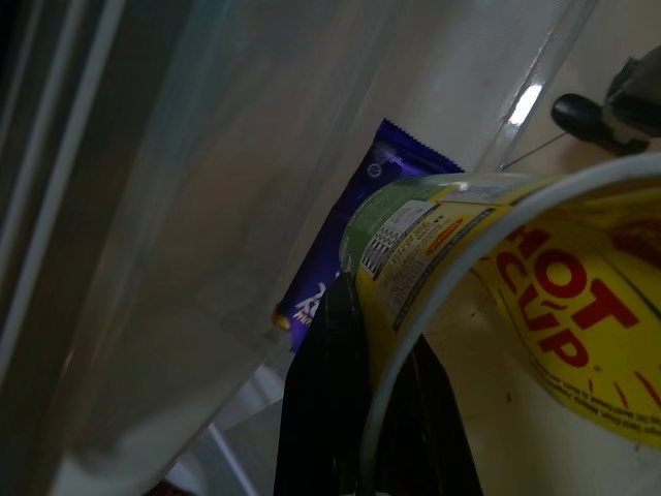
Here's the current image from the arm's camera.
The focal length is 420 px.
Give the depth of the spot at (588, 279) relative to the camera. No need to be exact. Tell me briefly.
Estimated at 10 centimeters.
Give the depth of the spot at (441, 90) relative to the camera. No need to be exact. Tell me briefly.
Estimated at 24 centimeters.
Give the depth of the spot at (372, 355) relative to the camera. No need to be exact. Tell me briefly.
Estimated at 7 centimeters.
Give the depth of the spot at (636, 273) relative to the camera. No need to be exact. Tell me briefly.
Estimated at 9 centimeters.
